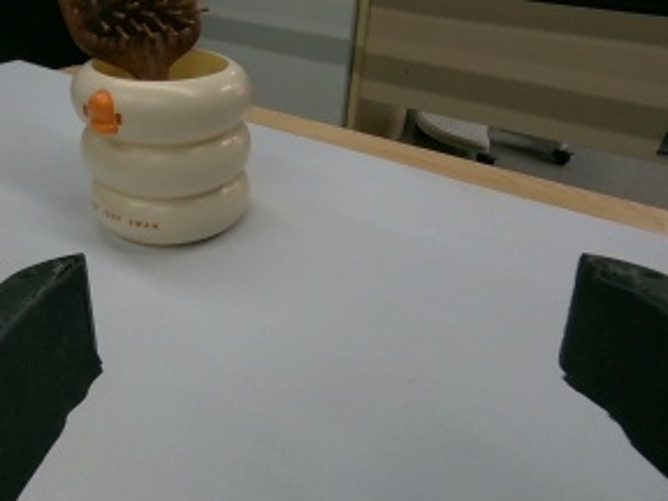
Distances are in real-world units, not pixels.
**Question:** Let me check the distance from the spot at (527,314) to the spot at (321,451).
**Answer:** 0.15 m

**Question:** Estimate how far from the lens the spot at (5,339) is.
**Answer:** 0.06 m

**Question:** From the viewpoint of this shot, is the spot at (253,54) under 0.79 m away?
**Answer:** no

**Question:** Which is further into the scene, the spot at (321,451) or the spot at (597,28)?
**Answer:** the spot at (597,28)

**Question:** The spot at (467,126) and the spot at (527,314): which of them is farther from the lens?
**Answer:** the spot at (467,126)

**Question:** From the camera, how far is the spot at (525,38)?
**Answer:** 1.28 m

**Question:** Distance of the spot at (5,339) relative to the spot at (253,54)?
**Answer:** 1.68 m

